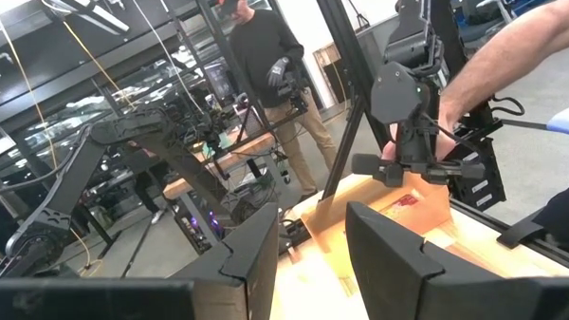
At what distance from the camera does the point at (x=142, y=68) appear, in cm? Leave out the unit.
377.5
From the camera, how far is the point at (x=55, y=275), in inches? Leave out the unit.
16.9
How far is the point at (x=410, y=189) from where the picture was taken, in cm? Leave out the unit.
66.9
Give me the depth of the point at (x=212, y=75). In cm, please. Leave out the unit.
328.9
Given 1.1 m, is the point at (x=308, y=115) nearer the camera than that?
No
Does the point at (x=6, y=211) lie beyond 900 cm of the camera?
No
